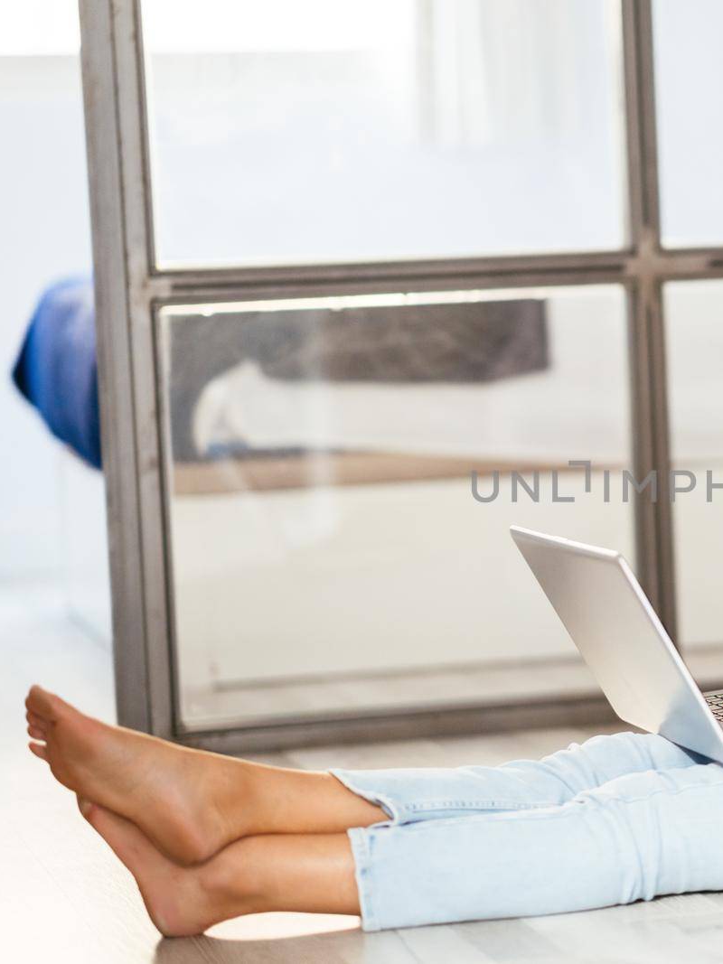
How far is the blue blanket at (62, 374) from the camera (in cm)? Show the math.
Opposite edges: (81, 276), (90, 467)
True size ≈ 28.2 cm
Size in the image = √((90 − 81)² + (467 − 276)²) = 191 px
Focal length ≈ 4530 px
Distance = focal length × true size ÷ size in the image = 4530 × 28.2 ÷ 191 = 668.8 cm
